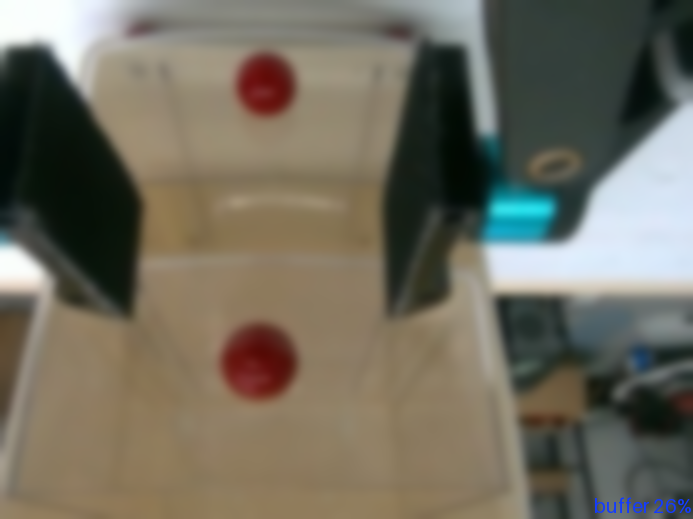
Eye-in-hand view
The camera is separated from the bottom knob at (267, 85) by 0.16 m.
